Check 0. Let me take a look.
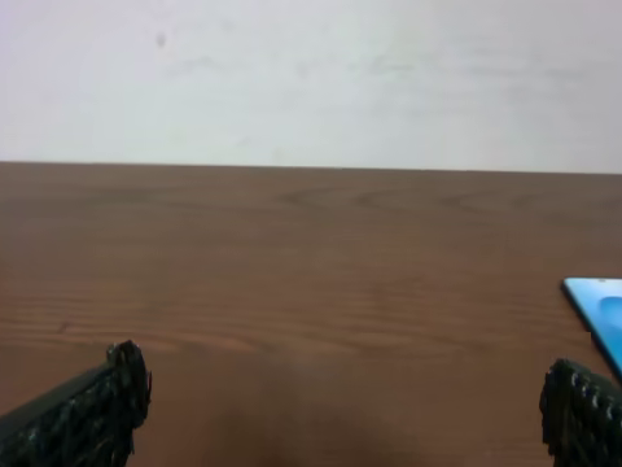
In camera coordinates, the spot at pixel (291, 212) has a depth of 512 mm.
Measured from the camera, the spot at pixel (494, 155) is 604 mm away.
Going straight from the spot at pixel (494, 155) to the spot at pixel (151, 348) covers 521 mm.
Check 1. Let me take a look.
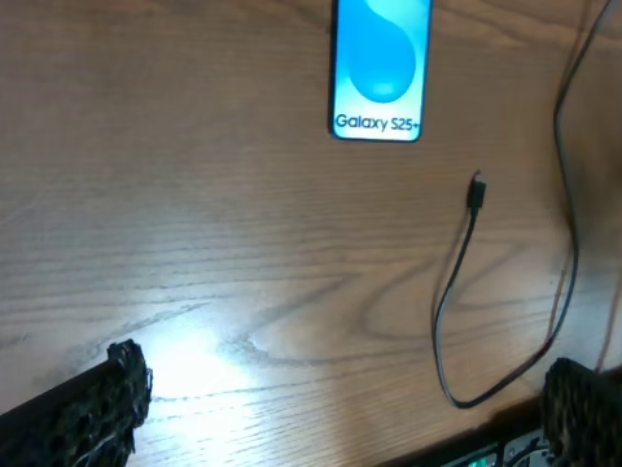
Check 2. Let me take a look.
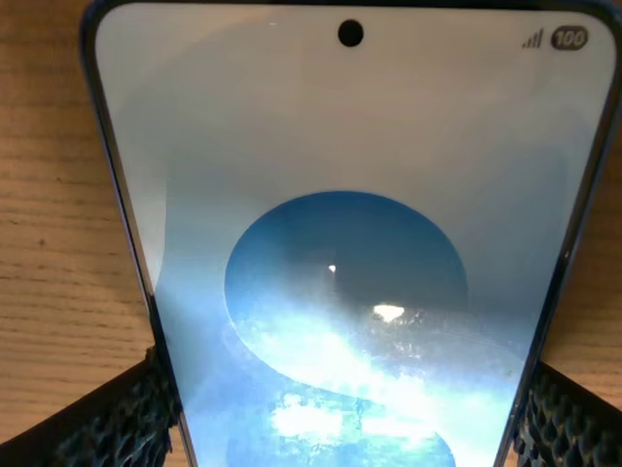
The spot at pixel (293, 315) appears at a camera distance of 80 mm.
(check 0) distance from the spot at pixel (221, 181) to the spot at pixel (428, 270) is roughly 313 mm
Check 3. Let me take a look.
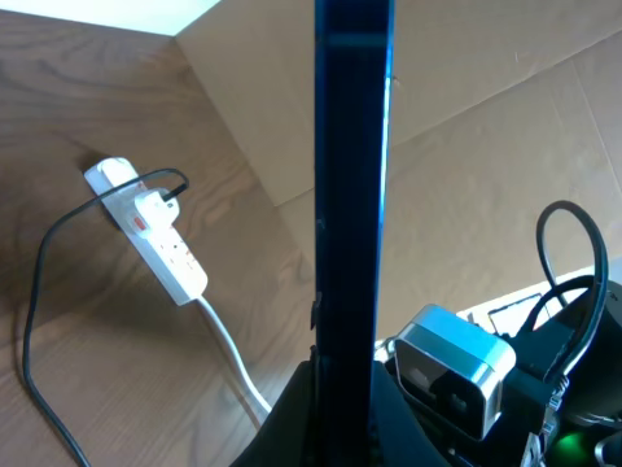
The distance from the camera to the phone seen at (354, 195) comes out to 58 mm.
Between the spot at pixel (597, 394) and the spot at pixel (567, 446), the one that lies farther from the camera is the spot at pixel (567, 446).
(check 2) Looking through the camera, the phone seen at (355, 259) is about 73 mm away.
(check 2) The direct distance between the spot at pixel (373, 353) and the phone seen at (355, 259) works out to 21 mm.
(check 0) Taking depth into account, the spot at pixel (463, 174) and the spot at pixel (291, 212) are 270 mm apart.
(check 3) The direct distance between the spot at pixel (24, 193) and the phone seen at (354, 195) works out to 497 mm.
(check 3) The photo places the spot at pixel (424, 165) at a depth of 849 mm.
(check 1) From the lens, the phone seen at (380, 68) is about 293 mm away.
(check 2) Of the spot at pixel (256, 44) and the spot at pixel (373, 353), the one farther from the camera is the spot at pixel (373, 353).
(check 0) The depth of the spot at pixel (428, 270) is 408 mm.
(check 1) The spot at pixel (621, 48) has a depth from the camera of 391 mm.
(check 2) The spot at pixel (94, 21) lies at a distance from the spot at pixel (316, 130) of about 36 mm.
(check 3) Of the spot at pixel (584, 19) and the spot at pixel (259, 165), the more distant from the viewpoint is the spot at pixel (259, 165).
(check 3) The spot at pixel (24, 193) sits 454 mm from the camera.
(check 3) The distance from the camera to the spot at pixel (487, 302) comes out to 919 mm.
